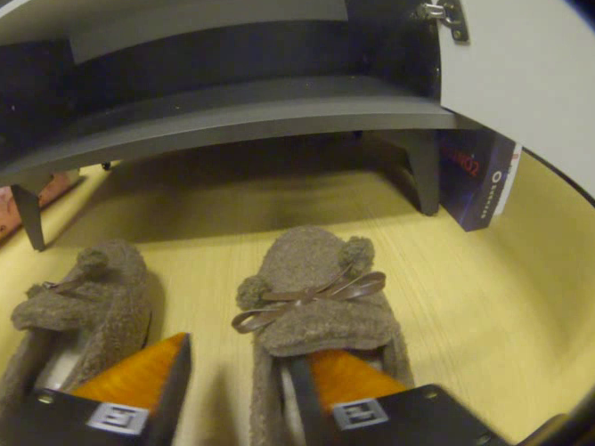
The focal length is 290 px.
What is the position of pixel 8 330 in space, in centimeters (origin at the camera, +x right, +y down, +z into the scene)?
(-26.1, 12.3, 14.2)

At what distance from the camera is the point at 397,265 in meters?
0.231

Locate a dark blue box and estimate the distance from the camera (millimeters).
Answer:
[479, 175], 227 millimeters

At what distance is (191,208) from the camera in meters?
0.303

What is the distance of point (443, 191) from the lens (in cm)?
29.1

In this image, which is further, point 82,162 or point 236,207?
point 236,207

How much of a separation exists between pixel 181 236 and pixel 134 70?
0.329 meters

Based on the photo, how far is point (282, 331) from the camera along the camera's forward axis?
11.5 cm

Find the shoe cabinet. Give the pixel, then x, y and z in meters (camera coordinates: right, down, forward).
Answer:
(234, 121), at (-0.044, -0.086, 0.197)

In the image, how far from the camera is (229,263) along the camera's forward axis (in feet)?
0.774

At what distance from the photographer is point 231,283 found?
0.717 feet

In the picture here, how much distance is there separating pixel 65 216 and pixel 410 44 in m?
0.500

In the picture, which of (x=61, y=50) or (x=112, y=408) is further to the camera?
(x=61, y=50)

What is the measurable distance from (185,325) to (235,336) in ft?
0.128

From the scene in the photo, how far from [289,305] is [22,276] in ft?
1.007

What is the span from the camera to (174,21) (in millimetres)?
300

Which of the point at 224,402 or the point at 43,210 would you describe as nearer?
the point at 224,402

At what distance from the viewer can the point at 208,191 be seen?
0.331 metres

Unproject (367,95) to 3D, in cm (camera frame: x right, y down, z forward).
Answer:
(7.7, -14.2, 25.6)
